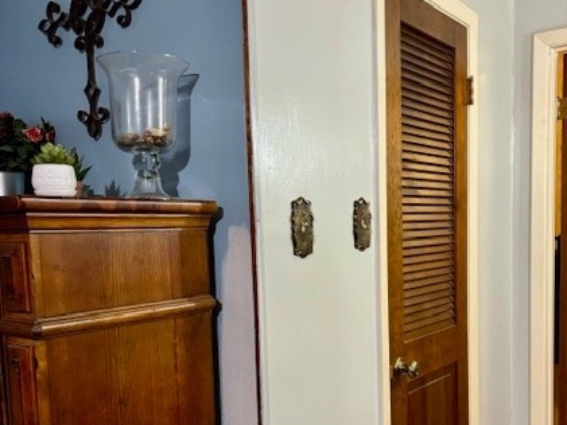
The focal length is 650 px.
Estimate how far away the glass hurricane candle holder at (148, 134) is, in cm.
145.3
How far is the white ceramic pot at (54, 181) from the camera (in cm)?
137.7
